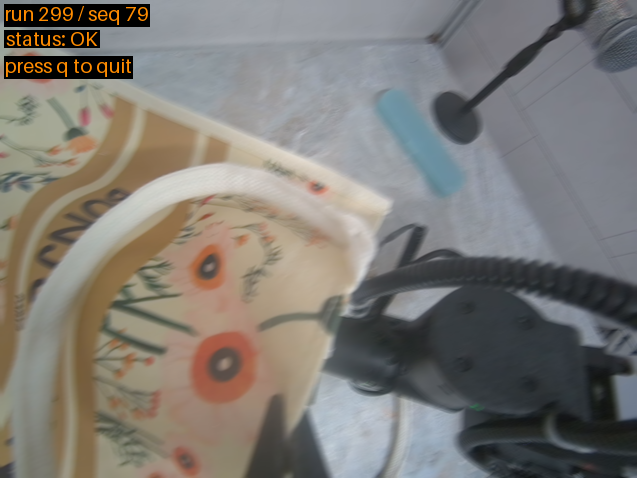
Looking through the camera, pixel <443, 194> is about 53 centimeters away.
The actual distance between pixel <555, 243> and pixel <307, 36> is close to 66 centimeters.
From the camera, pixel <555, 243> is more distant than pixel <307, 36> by 15 centimeters.
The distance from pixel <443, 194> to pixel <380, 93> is 22 centimeters.
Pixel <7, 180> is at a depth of 21 centimeters.
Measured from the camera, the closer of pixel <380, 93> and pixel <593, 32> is pixel <593, 32>.
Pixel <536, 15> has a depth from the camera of 59 centimeters.
